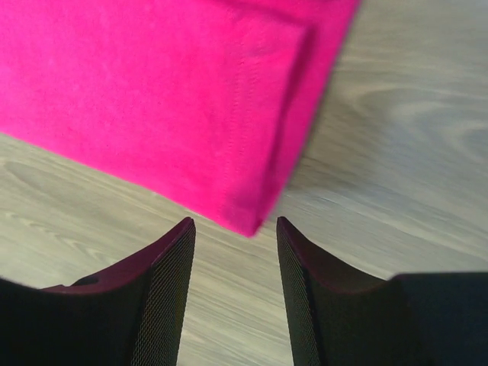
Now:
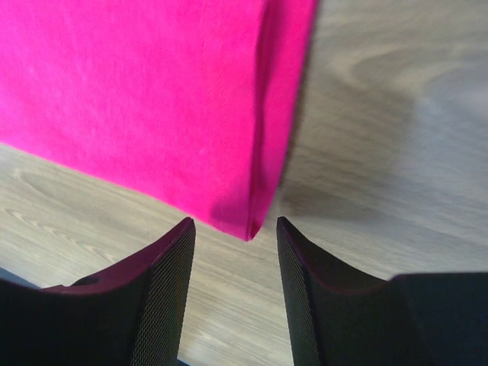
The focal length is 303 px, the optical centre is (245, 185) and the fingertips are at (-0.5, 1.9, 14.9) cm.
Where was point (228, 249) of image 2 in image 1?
[221, 246]
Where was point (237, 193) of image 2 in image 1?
[246, 194]
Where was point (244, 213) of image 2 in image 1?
[250, 213]
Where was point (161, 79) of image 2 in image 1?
[189, 84]
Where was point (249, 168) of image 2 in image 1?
[261, 172]
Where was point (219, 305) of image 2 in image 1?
[202, 300]
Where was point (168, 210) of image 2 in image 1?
[167, 206]
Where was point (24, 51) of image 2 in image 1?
[47, 43]
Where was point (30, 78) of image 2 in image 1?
[48, 70]
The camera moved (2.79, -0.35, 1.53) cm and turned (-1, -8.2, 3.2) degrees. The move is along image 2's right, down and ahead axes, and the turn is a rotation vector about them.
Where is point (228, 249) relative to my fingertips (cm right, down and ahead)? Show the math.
Same point in image 1: (221, 246)
Lens distortion: small
With the camera's turn undone = (221, 246) rotated by (1, 8.2, -3.2) degrees = (268, 241)
Disparity in x = 268 − 228 = 40 px
Pixels from centre = 268 − 245 = 23 px
Depth = (focal length × move right − pixels from centre × move ahead) / disparity = (303 × 2.79 − 23 × 1.53) / 40 = (845.37 − 35.19) / 40 = 810.18 / 40 = 20.3 cm
Right of the camera = (x − centre x) × depth / focal length = (228 − 245) × 20.3 / 303 = -1.1 cm
Down from the camera = (y − centre y) × depth / focal length = (249 − 185) × 20.3 / 303 = 4.3 cm
From the fingertips = (right, down, depth) − fingertips = (-1.1, 4.3, 20.3) − (-0.5, 1.9, 14.9) = (-0.6, 2.4, 5.4) cm
Between the fingers? no
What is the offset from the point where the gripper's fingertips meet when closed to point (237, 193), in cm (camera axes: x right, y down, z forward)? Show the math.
Same point in image 1: (246, 194)
Lens distortion: small
With the camera's turn undone = (246, 194) rotated by (1, 8.2, -3.2) degrees = (290, 187)
Disparity in x = 290 − 237 = 53 px
Pixels from centre = 290 − 245 = 45 px
Depth = (focal length × move right − pixels from centre × move ahead) / disparity = (303 × 2.79 − 45 × 1.53) / 53 = (845.37 − 68.85) / 53 = 776.52 / 53 = 14.7 cm
Right of the camera = (x − centre x) × depth / focal length = (237 − 245) × 14.7 / 303 = -0.4 cm
Down from the camera = (y − centre y) × depth / focal length = (193 − 185) × 14.7 / 303 = 0.4 cm
From the fingertips = (right, down, depth) − fingertips = (-0.4, 0.4, 14.7) − (-0.5, 1.9, 14.9) = (0.1, -1.5, -0.2) cm
Between the fingers? maybe
